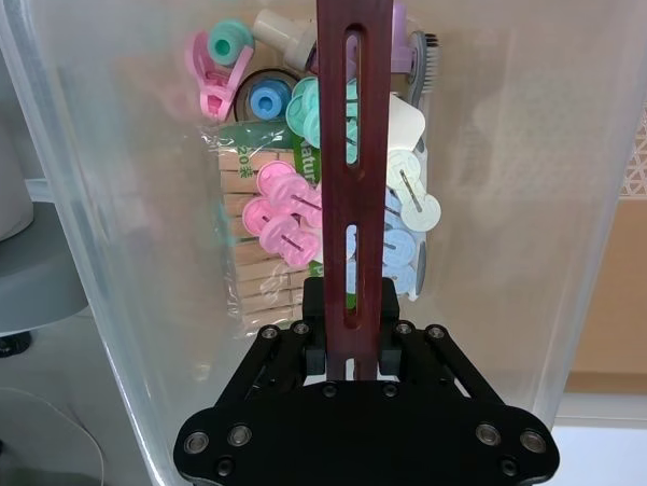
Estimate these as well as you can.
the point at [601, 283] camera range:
381 millimeters
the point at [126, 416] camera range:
1259 millimeters
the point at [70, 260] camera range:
381 millimeters
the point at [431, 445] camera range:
107 millimeters
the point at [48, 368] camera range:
1195 millimeters
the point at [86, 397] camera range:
1232 millimeters
